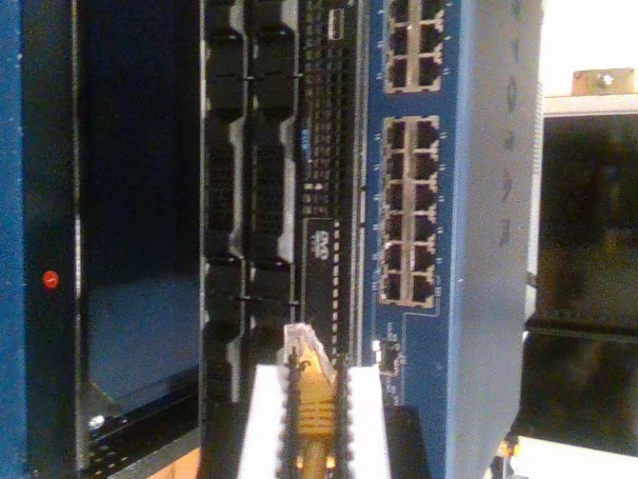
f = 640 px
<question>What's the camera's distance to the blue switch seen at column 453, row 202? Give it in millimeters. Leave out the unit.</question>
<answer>286</answer>
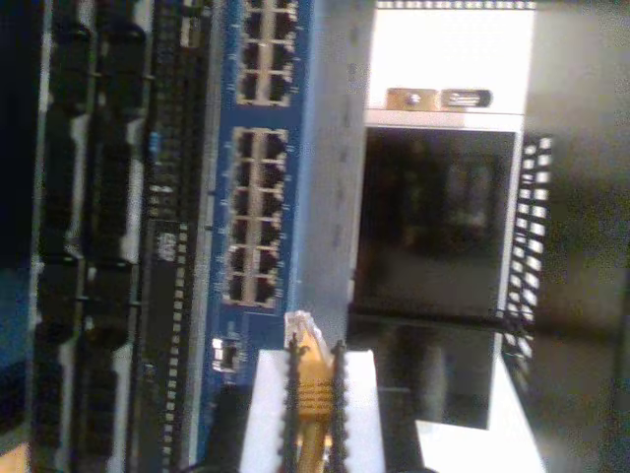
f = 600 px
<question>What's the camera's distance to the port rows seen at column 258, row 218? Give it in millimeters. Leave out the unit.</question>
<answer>291</answer>
